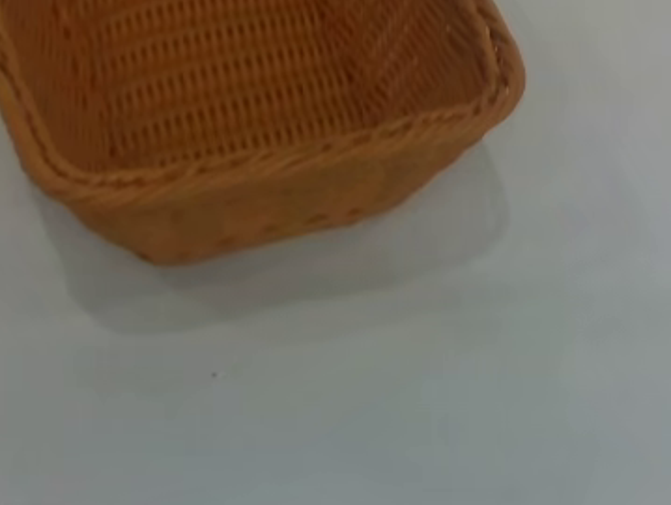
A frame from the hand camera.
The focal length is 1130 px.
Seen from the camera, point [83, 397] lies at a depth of 0.46 m.
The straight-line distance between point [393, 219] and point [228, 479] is 0.15 m.
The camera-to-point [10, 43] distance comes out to 0.45 m.
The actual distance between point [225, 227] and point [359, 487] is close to 0.12 m.
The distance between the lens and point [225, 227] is 0.46 m.
